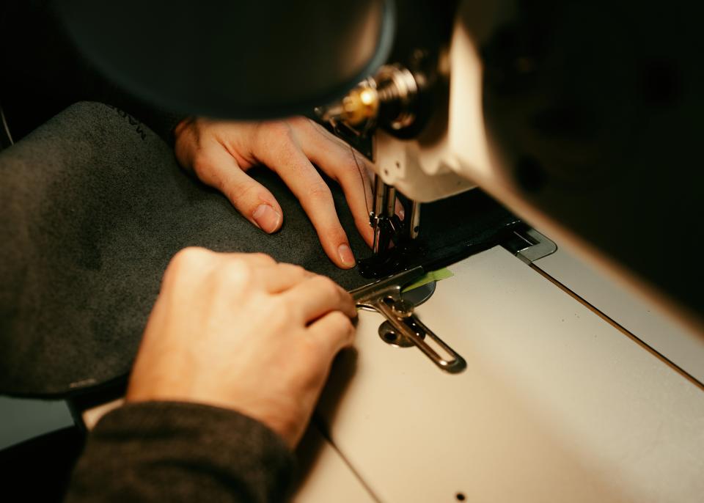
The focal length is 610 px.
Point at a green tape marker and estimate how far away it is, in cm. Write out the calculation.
Location: (430, 278)
Edge pixels: (401, 290), (450, 270)
Apparent size = √((450 − 401)² + (290 − 270)²) = 53 px
Real size ≈ 2.3 cm
Depth = focal length × real size / apparent size = 610 × 2.3 / 53 = 26.5 cm
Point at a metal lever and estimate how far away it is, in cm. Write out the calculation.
Location: (405, 317)
Edge pixels: (373, 283), (458, 371)
Apparent size = √((458 − 373)² + (371 − 283)²) = 122 px
Real size ≈ 5.0 cm
Depth = focal length × real size / apparent size = 610 × 5.0 / 122 = 25.0 cm
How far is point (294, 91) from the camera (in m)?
0.149
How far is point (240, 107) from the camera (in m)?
0.147
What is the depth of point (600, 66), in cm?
15.2
